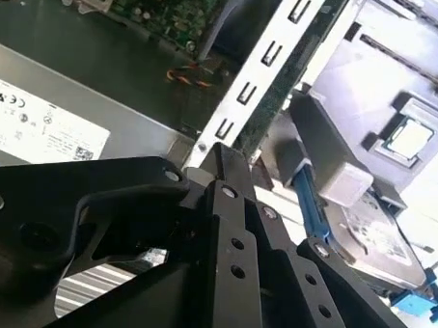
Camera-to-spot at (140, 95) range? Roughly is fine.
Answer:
Maybe 23 cm.
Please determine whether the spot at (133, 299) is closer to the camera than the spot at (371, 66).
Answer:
Yes.
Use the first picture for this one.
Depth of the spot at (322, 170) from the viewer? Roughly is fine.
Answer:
I'd say 26 cm.
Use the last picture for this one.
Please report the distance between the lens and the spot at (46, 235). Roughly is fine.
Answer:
That's 7 cm.
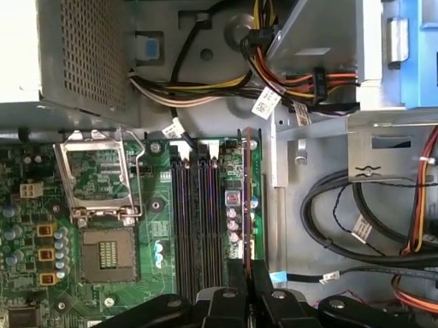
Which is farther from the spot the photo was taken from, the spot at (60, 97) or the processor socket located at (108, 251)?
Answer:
It's the processor socket located at (108, 251).
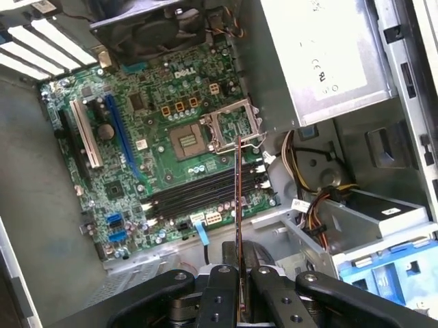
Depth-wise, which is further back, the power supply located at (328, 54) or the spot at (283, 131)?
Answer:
The spot at (283, 131), it's more distant.
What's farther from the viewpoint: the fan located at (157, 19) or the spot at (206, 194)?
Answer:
The spot at (206, 194), it's more distant.
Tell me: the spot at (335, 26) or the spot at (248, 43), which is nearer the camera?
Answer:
The spot at (335, 26) is nearer the lens.
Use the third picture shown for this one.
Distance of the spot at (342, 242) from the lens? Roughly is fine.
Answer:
Close to 30 cm.
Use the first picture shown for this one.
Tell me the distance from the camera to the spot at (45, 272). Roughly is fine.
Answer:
Depth: 6 cm.
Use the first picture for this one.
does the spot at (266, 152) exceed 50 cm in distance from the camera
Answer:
No.
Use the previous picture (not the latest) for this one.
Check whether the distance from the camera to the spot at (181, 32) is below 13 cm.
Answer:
No.
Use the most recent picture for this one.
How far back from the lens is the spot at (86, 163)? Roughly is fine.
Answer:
34 cm.
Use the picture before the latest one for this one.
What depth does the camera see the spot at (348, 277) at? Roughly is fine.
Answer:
27 cm.
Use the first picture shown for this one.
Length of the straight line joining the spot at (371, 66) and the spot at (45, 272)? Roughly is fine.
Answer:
Around 34 cm.
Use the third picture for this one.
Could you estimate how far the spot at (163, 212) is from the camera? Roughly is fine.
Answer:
That's 35 cm.
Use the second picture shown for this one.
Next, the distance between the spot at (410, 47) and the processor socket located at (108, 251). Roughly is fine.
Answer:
Approximately 23 cm.
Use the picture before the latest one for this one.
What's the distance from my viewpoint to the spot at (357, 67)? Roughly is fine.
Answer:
Close to 11 cm.
